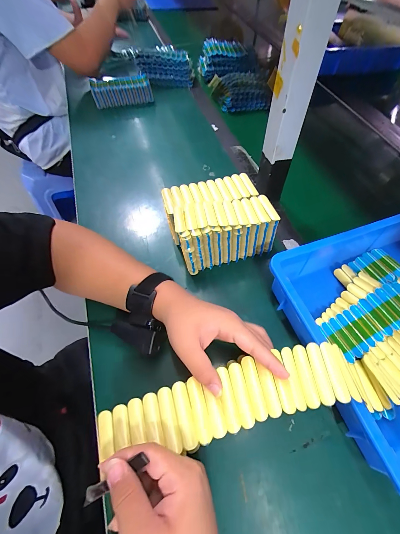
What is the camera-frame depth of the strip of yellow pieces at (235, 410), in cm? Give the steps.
Edge pixels: (98, 440), (347, 366)
Real size across the line of sight: about 27.7 cm
Apparent size = sqrt((347 - 98)^2 + (440 - 366)^2) = 260 px
Focal length: about 240 px
Distance from the camera = focal length * real size / apparent size = 240 * 27.7 / 260 = 25.6 cm
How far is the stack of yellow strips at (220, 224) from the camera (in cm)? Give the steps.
Edge pixels: (173, 240), (275, 209)
Real size across the line of sight: about 18.7 cm
Apparent size = sqrt((275 - 173)^2 + (240 - 209)^2) = 107 px
Distance from the camera = focal length * real size / apparent size = 240 * 18.7 / 107 = 41.9 cm
